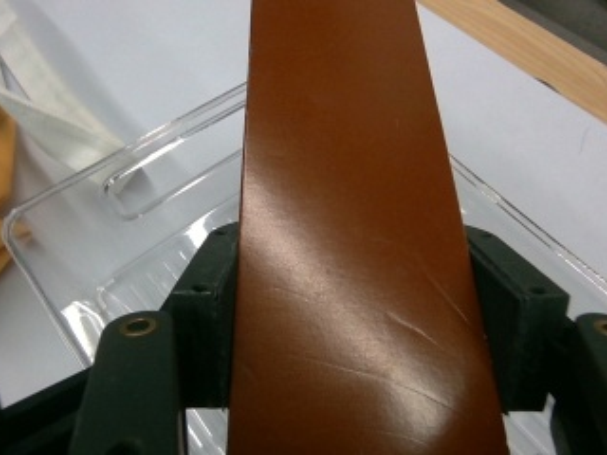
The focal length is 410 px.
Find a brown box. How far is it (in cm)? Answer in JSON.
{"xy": [348, 236], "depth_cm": 8.5}
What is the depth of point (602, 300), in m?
0.226
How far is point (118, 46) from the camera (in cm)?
30.5
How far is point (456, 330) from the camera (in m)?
0.076
